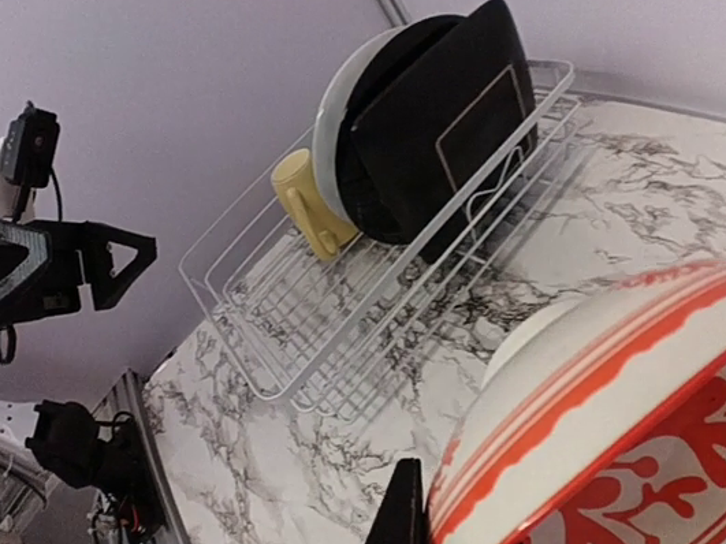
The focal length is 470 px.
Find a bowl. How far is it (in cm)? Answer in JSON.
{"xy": [630, 433], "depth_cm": 4.9}
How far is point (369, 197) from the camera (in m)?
0.37
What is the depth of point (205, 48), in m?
0.58
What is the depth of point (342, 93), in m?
0.38
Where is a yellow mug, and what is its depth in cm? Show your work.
Location: (326, 231)
Endpoints: (284, 158), (338, 249)
Size in pixels = sqrt((338 - 284)^2 + (249 - 158)^2) = 106 px
Actual size: about 11.9 cm
Distance from the camera = focal length * actual size / size in pixels = 470 * 11.9 / 106 = 52.8 cm
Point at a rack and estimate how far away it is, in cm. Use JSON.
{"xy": [280, 295], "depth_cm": 58.1}
